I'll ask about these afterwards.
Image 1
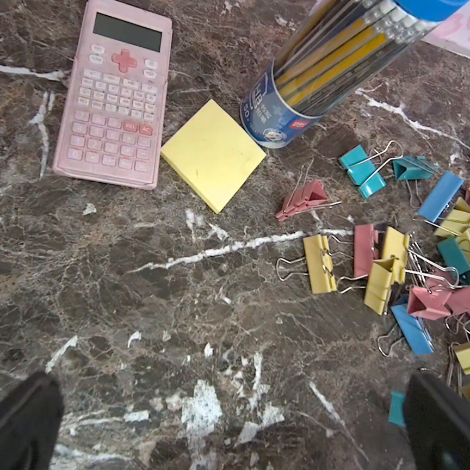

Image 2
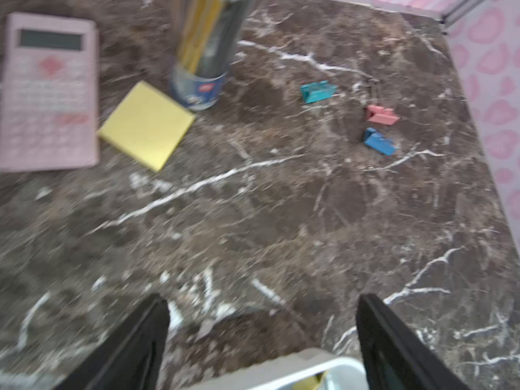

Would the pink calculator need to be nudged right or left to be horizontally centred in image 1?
right
